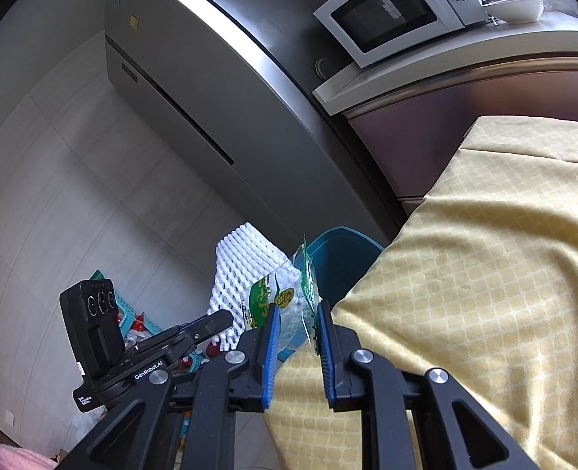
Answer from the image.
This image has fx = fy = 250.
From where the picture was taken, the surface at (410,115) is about 0.470 meters away.
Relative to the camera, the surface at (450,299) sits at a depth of 0.144 meters.
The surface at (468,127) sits 0.387 meters from the camera.
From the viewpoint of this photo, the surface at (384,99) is 0.480 meters away.
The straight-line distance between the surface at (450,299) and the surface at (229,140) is 0.883 meters.
